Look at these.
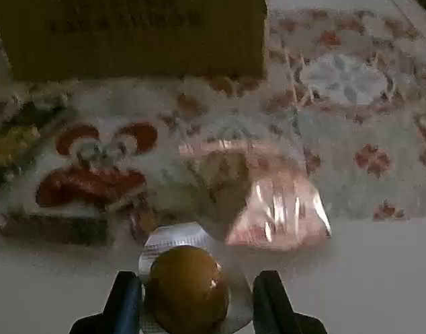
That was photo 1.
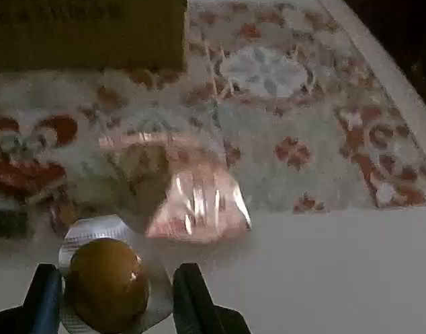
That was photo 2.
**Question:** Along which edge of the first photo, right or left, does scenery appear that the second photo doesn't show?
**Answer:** left

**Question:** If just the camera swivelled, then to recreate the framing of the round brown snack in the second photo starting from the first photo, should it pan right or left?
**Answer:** right

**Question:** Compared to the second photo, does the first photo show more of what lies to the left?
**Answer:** yes

